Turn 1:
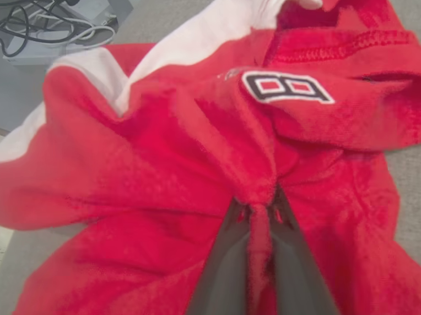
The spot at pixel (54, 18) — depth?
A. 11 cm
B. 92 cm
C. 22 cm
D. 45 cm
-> B
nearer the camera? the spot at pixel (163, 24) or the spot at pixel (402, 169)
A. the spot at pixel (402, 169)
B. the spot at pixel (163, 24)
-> A
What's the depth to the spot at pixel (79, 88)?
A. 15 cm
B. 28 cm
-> A
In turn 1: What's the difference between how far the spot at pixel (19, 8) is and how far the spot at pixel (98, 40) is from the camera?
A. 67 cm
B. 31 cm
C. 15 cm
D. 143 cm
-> C
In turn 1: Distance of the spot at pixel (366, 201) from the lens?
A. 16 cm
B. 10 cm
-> B
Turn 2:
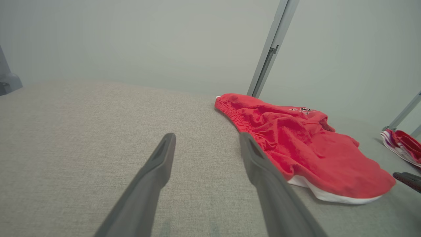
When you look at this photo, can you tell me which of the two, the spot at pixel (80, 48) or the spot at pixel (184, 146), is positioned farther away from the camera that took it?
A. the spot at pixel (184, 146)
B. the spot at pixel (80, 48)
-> B
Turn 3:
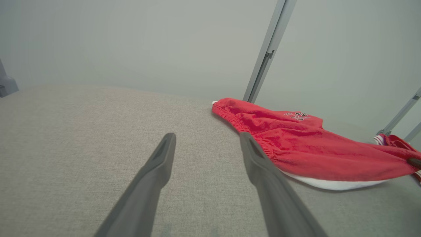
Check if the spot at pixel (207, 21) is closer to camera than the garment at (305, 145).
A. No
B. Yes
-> A
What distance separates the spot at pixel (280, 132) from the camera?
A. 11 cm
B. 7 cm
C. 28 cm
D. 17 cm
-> C
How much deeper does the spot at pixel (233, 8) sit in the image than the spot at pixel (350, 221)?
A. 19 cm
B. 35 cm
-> B
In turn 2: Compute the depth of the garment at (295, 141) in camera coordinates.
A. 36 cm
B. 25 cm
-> B
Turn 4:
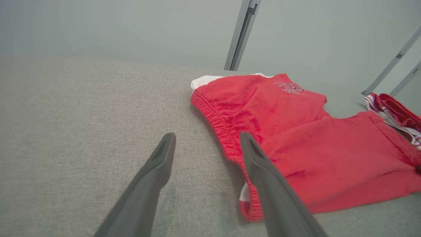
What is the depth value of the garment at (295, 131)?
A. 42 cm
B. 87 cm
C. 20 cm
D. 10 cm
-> C
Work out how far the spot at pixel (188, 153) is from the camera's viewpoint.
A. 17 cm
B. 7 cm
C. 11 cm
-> A
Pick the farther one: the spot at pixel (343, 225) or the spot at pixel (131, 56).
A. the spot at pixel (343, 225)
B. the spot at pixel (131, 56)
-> B
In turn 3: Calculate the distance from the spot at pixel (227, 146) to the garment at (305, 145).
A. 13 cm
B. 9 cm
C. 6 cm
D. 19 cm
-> A
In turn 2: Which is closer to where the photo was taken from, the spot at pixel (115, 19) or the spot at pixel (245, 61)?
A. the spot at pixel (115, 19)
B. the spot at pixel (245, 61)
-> A
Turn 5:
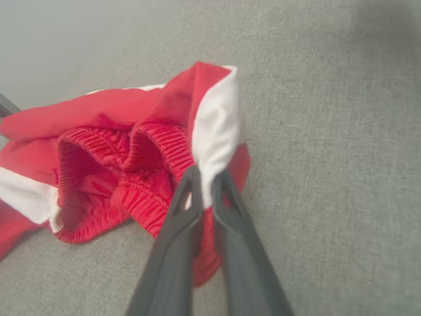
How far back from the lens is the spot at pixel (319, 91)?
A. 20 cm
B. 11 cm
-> A
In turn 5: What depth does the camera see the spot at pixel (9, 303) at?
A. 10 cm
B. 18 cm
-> B
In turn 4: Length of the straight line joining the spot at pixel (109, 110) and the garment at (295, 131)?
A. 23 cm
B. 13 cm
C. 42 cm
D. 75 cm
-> A
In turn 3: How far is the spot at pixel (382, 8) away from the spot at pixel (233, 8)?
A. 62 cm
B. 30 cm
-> A
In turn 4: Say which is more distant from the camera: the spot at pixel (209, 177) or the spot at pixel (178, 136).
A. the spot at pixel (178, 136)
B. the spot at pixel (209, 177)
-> A
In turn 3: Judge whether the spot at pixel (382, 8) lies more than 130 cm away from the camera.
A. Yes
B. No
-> B
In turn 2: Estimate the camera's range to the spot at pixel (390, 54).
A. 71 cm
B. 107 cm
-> A
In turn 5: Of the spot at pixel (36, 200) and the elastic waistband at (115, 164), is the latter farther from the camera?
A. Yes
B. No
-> B
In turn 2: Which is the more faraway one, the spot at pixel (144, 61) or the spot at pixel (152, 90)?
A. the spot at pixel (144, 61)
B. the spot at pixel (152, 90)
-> A
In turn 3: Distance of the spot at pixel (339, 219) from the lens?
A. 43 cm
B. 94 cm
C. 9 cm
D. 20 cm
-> D
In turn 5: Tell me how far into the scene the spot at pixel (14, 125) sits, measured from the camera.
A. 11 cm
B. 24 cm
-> B
